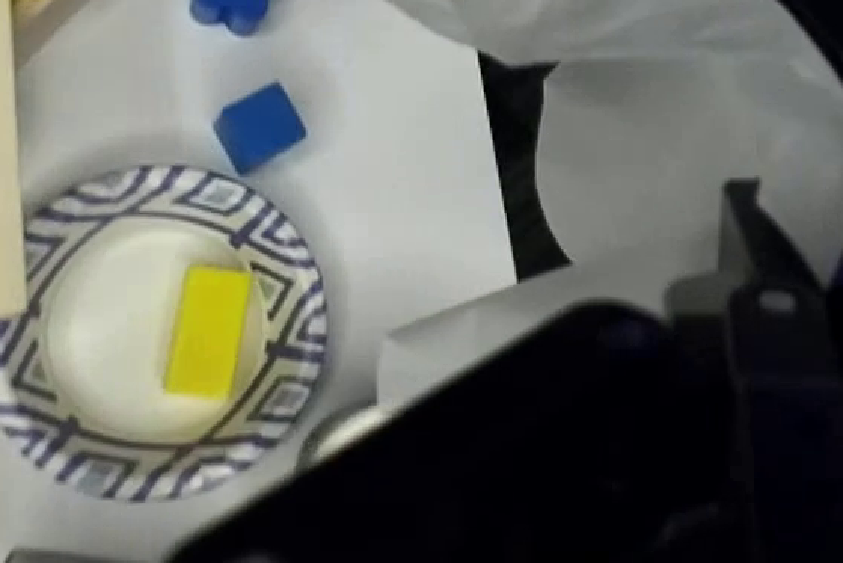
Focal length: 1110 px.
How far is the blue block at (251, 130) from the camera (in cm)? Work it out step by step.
Physical size ≈ 4.0 cm
Endpoints: (222, 147), (293, 108)
Size in pixels = sqrt((293 - 222)^2 + (147 - 108)^2) = 81 px
Depth = focal length * physical size / size in pixels = 1110 * 4.0 / 81 = 54.8 cm
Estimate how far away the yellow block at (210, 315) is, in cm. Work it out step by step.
Physical size ≈ 6.1 cm
Endpoints: (197, 396), (218, 267)
Size in pixels = sqrt((218 - 197)^2 + (396 - 267)^2) = 131 px
Depth = focal length * physical size / size in pixels = 1110 * 6.1 / 131 = 51.7 cm
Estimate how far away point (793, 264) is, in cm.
13.9
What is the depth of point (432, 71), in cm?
61.5
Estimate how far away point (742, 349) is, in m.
0.12
